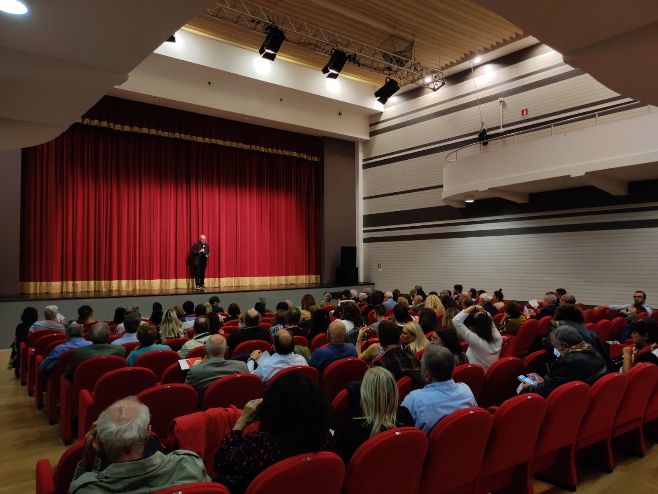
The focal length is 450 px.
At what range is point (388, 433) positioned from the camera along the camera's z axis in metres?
1.87

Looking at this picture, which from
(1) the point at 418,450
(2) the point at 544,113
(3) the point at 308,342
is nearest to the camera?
(1) the point at 418,450

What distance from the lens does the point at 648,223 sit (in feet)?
29.6

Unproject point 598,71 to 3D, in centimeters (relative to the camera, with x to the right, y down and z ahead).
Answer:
(164, -107, 276)

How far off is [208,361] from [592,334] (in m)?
3.11

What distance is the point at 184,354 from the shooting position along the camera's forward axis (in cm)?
411

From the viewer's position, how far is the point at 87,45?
278cm

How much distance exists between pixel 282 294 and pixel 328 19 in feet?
22.8

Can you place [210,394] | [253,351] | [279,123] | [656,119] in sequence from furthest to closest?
[279,123] > [656,119] > [253,351] > [210,394]

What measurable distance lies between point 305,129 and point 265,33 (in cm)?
406

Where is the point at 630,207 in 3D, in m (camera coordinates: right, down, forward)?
(6.20, -0.81, 9.27)

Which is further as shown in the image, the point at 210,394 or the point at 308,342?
the point at 308,342

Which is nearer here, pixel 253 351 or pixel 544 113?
pixel 253 351

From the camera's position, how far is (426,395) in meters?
2.38

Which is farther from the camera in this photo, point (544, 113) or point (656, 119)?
point (544, 113)

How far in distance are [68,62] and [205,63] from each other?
871cm

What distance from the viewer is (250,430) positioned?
1944 mm

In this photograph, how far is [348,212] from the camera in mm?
15148

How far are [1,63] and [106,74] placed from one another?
0.60m

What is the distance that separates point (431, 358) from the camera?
7.99ft

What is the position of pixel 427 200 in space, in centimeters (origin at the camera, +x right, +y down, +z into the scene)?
(289, -135, 1320)

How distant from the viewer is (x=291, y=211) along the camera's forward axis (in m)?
14.6

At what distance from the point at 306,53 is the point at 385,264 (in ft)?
21.9
